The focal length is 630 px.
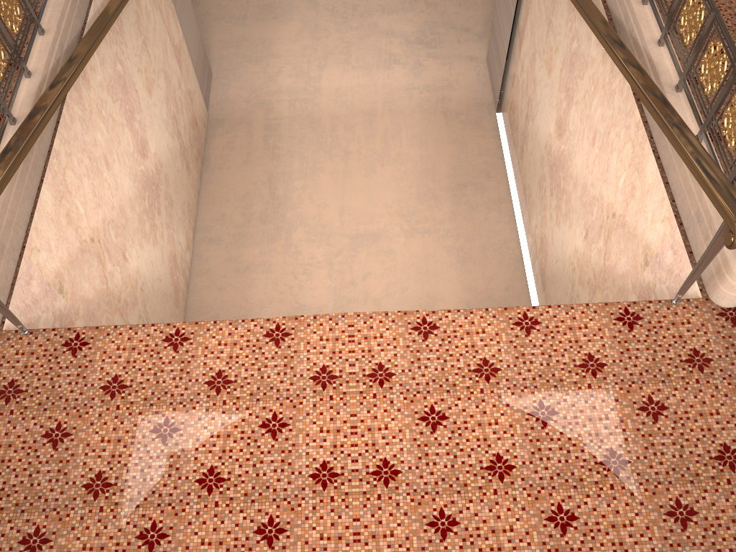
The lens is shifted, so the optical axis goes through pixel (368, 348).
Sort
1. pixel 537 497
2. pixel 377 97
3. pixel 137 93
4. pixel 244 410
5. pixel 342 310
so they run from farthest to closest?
pixel 377 97
pixel 342 310
pixel 137 93
pixel 244 410
pixel 537 497

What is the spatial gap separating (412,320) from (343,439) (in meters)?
0.80

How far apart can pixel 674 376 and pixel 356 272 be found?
177 inches

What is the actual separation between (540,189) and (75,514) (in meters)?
5.56

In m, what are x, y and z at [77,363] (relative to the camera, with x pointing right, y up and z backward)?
(-1.61, -0.08, -3.50)

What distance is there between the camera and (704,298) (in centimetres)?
358

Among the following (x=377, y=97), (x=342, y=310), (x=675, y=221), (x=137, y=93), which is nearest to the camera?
(x=675, y=221)

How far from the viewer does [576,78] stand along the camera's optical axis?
18.1 ft

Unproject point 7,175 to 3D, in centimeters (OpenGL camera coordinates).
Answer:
(-193, 93, -338)

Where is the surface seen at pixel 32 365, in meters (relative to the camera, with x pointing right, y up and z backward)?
(-1.85, -0.09, -3.50)

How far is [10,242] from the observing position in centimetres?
377

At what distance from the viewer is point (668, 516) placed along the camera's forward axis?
9.88 feet

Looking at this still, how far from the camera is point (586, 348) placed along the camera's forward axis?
345cm

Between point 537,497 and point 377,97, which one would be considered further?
point 377,97

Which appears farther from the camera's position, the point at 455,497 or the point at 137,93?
the point at 137,93

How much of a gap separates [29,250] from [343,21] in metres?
7.26

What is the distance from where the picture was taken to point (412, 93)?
8.74m

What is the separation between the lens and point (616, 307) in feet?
11.7

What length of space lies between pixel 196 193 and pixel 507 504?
6176 millimetres

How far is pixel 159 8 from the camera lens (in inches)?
265

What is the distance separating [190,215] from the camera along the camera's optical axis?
7565mm

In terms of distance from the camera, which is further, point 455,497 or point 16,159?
point 16,159

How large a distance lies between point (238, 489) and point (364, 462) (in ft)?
2.09
